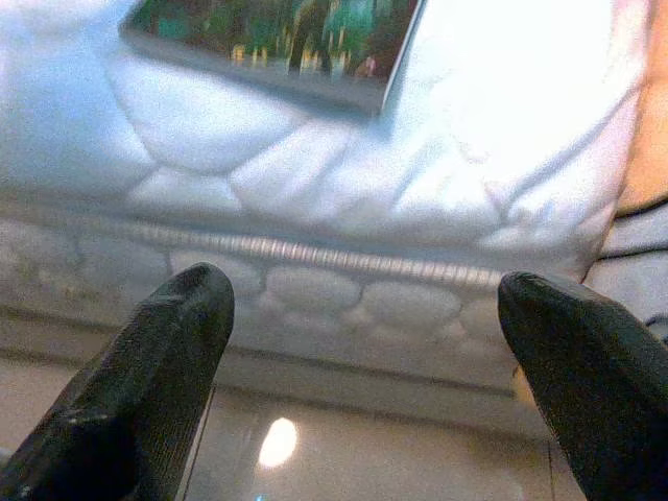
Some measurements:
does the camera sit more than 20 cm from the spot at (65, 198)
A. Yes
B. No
A.

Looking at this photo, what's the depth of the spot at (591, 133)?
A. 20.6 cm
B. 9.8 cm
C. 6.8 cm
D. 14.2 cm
A.

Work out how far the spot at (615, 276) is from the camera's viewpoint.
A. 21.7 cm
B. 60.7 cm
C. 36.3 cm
A.

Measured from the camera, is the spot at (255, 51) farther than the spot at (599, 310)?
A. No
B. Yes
B.

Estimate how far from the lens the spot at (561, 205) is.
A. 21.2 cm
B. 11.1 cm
A.

